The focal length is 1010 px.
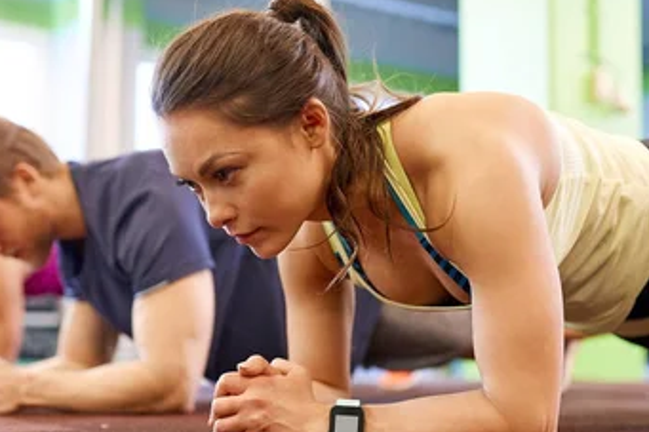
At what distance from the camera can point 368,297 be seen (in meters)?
2.26

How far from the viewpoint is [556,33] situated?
4263 mm

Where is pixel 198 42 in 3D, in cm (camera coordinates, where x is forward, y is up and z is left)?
(118, 20, 14)

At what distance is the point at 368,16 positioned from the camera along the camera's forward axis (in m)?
8.70

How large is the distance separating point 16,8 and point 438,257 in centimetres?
724

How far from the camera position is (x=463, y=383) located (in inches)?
159

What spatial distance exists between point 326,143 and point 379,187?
82 mm

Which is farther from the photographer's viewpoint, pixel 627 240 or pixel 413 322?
pixel 413 322

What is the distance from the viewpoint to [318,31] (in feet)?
4.10

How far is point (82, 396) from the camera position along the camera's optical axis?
1931mm

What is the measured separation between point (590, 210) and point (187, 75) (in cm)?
60

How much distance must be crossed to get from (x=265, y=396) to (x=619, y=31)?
3.76 metres

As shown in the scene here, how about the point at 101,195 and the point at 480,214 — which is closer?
the point at 480,214

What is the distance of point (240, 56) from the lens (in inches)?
45.1

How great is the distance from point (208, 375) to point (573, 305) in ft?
3.42

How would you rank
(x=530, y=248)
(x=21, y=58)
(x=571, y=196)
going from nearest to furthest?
1. (x=530, y=248)
2. (x=571, y=196)
3. (x=21, y=58)

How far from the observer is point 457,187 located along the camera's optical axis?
1.11m

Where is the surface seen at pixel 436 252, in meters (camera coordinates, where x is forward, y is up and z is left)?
(1.22, -0.04, -0.14)

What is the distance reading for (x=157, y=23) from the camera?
797cm

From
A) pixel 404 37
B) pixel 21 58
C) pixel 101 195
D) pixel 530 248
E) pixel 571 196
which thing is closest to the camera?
pixel 530 248

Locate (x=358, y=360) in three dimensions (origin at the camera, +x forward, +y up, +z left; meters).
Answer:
(2.39, -0.35, -0.08)

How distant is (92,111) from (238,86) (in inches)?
131
